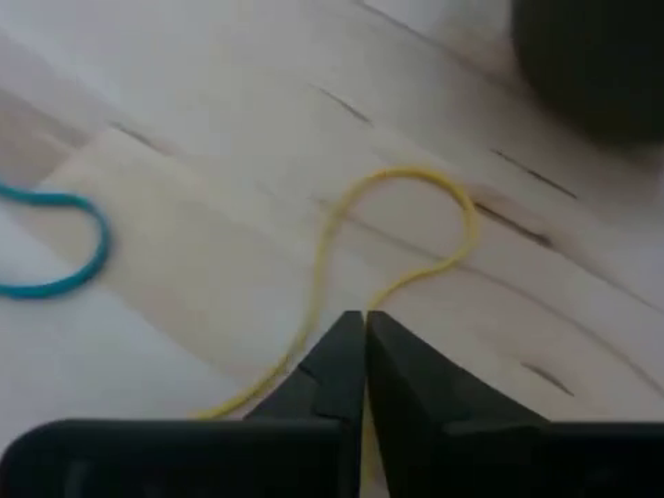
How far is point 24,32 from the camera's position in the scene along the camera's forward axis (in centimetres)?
14.1

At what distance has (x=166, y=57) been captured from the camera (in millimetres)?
144

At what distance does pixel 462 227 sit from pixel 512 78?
6.4cm

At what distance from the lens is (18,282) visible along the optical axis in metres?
0.11

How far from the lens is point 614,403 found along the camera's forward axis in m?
0.11

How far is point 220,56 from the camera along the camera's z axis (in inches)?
5.76

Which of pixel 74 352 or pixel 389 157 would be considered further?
pixel 389 157

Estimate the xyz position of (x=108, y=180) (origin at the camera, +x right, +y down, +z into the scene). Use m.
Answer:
(-0.062, -0.019, 0.123)

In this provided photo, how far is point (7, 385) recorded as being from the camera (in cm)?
10.0

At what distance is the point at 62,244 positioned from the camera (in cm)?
11.5

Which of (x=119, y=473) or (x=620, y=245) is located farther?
(x=620, y=245)

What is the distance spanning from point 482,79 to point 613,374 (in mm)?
100

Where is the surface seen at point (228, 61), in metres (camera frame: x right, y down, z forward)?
(-0.034, -0.061, 0.146)

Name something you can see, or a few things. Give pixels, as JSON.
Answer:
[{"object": "teal band", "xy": [2, 237]}, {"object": "yellow rubber band", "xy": [410, 220]}]

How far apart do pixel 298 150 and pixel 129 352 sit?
72 millimetres

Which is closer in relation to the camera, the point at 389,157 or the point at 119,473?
the point at 119,473

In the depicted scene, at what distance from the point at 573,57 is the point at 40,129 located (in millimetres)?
159

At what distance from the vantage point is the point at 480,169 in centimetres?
13.9
